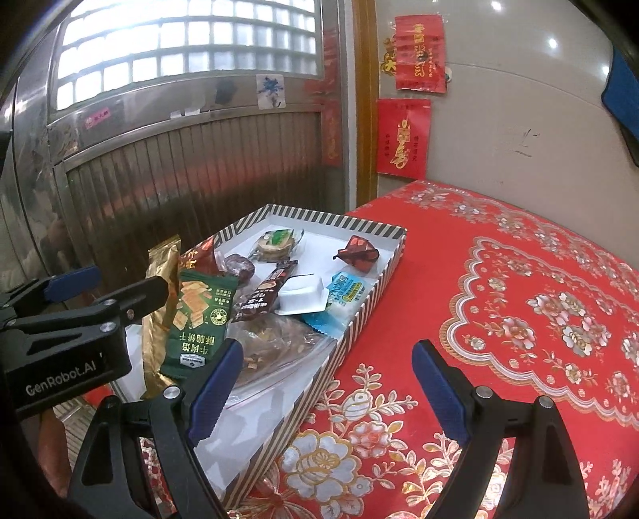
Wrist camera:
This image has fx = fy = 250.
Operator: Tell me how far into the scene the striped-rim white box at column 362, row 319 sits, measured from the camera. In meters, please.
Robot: 0.196
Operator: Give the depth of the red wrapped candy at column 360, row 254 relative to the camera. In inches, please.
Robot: 9.9
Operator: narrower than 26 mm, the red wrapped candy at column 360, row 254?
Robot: no
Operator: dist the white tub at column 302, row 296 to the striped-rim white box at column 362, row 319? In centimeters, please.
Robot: 5.2
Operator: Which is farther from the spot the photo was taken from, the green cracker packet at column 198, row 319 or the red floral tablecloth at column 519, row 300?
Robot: red floral tablecloth
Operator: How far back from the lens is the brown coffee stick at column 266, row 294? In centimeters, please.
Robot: 19.0
